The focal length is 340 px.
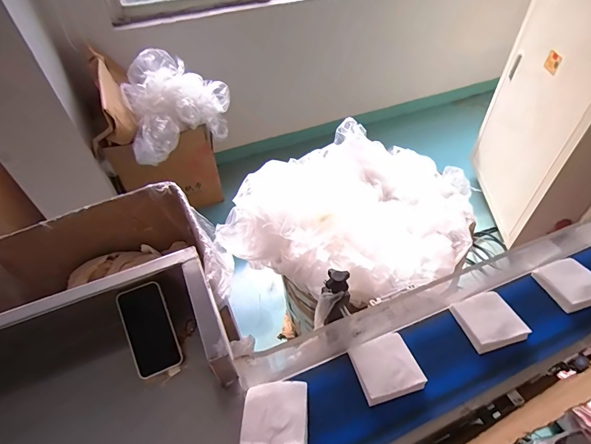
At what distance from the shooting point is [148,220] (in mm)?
1134

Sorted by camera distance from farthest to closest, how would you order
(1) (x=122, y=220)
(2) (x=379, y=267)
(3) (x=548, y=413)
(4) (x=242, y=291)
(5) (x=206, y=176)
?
(5) (x=206, y=176)
(4) (x=242, y=291)
(1) (x=122, y=220)
(2) (x=379, y=267)
(3) (x=548, y=413)

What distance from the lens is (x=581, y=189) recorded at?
1.37 metres

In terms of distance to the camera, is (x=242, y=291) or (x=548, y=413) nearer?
(x=548, y=413)

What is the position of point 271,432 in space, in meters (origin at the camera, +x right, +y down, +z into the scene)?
(-0.035, 0.310, 0.505)

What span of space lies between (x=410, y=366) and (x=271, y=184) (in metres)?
0.62

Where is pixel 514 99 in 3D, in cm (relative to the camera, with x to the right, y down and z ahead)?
(113.0, -62.9, 176.6)

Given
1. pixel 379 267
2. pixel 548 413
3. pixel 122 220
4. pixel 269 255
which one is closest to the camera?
pixel 548 413

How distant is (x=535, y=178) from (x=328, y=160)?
1.25 m

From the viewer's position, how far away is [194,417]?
0.88 m

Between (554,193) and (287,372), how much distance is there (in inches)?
56.16

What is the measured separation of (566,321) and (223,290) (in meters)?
0.71

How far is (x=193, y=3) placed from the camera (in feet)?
5.90

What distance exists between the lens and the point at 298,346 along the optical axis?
1.722 ft

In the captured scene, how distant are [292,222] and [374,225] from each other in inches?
11.66

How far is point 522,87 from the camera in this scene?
1.72 metres

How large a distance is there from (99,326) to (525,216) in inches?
66.67

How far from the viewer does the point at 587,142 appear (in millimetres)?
1235

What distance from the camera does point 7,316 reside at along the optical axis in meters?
0.57

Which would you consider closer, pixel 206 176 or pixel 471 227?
pixel 471 227

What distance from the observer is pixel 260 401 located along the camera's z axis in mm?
538

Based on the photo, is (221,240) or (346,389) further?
(221,240)

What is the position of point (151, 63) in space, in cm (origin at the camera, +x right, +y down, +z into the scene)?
(-68.5, -75.0, 162.8)
